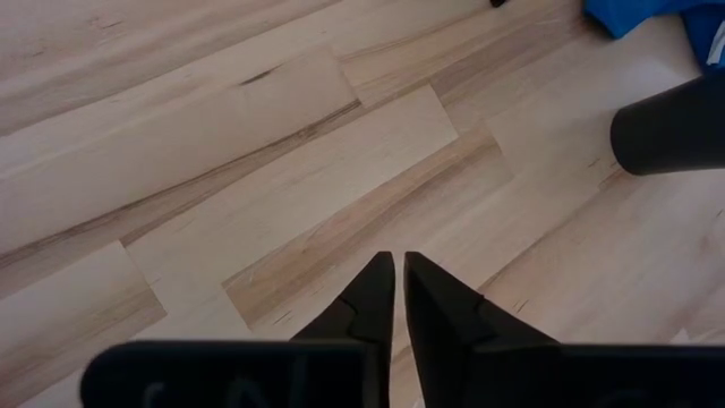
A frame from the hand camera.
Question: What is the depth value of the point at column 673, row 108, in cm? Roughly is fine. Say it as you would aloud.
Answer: Twenty-five centimetres.

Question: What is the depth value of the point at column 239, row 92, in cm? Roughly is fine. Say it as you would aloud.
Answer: Twenty-one centimetres.

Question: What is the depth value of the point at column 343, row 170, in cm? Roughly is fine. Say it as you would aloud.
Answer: Twenty-three centimetres.

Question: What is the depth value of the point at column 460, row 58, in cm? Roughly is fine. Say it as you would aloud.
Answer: Twenty-five centimetres.

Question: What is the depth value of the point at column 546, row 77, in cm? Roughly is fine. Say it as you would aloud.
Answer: Twenty-eight centimetres.

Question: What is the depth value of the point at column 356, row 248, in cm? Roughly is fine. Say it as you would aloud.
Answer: Twenty-three centimetres.

